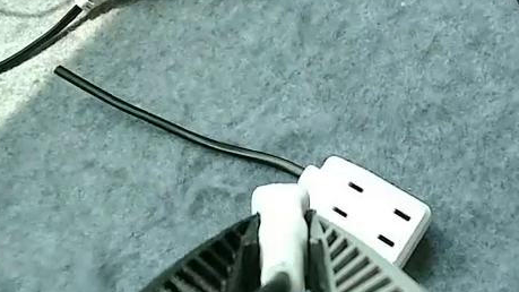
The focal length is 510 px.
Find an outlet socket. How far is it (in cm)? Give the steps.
Position in the image: (374, 208)
Endpoints: (306, 169), (419, 240)
Size in the image = √((419 - 306)² + (240 - 169)²) = 133 px
Real size ≈ 5.6 cm
Distance = focal length · real size / size in the image = 510 · 5.6 / 133 = 21.5 cm
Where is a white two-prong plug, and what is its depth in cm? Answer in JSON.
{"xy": [279, 238], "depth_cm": 12.1}
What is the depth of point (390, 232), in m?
0.205
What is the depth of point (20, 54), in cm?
27.9
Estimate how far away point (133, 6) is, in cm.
27.6
